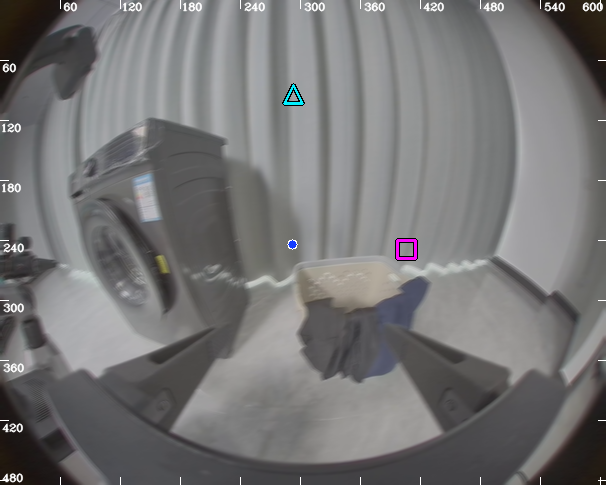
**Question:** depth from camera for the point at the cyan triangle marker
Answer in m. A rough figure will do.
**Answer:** I'd estimate 0.66 meters.

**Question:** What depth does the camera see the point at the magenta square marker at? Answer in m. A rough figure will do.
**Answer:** Its depth is about 0.99 meters.

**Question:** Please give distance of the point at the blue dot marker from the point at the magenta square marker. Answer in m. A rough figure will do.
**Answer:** Around 0.76 meters.

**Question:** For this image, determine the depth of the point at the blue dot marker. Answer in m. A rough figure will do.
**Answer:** 1.00 meters.

